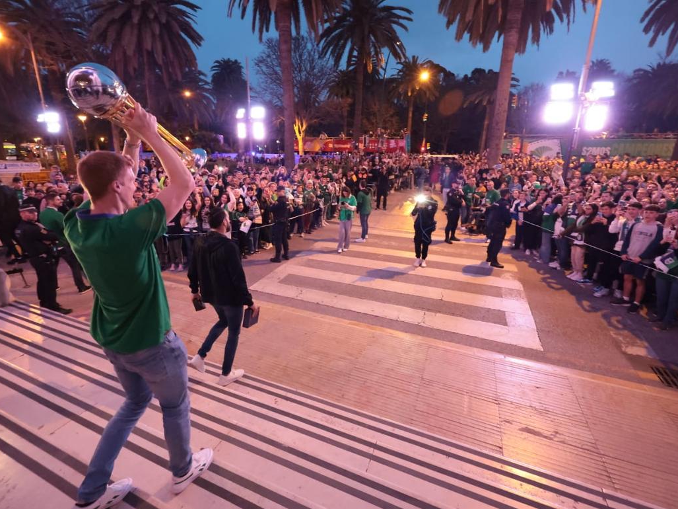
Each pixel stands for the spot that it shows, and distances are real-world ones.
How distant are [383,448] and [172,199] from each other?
9.11ft

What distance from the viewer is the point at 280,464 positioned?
267 centimetres

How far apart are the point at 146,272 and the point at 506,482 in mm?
3331

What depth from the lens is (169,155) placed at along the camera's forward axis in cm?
189

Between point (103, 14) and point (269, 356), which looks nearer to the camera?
point (269, 356)

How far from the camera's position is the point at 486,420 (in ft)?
13.9

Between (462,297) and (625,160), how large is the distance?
24796 mm

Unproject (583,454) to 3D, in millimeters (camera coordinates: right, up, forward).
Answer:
(2525, -2072, 3827)

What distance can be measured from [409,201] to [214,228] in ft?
54.6

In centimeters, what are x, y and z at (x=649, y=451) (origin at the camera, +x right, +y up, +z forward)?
(326, -207, 390)

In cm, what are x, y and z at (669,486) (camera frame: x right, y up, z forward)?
(308, -217, 349)

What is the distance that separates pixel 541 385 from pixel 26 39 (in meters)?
29.8

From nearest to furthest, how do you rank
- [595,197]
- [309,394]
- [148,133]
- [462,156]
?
[148,133] → [309,394] → [595,197] → [462,156]

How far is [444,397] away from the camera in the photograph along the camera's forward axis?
4.59 meters

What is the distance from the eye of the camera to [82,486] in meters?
1.99

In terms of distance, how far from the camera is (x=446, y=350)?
5711mm

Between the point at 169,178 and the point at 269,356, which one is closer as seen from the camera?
the point at 169,178

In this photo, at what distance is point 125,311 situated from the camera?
195 centimetres

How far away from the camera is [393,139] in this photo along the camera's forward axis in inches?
1533

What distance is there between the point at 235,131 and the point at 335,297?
200 ft

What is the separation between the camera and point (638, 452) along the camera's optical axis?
389 centimetres

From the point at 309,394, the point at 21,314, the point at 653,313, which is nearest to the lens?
the point at 309,394

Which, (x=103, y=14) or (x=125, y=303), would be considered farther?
(x=103, y=14)
